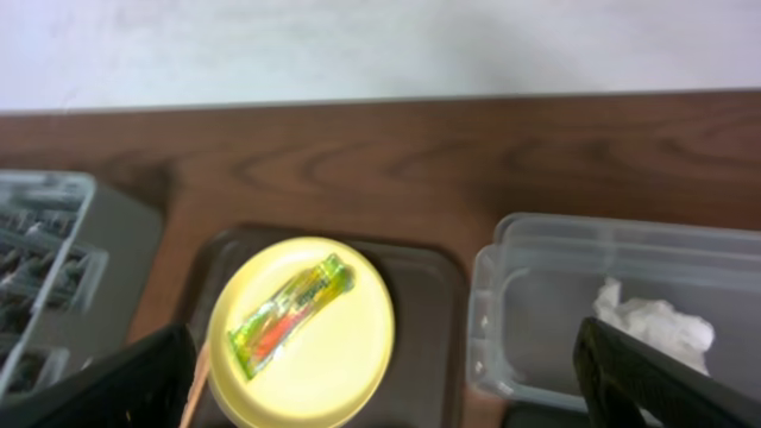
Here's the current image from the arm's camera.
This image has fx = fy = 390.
Does the robot need to move its hand up or down, as its camera sees things, to point at the yellow plate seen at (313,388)?
=> Down
Looking at the image, how far left or right of the fingertips is the grey dish rack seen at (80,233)?
=> 11.3 in left
Sideways distance, fingertips to the yellow plate?
=> 2.4 in left
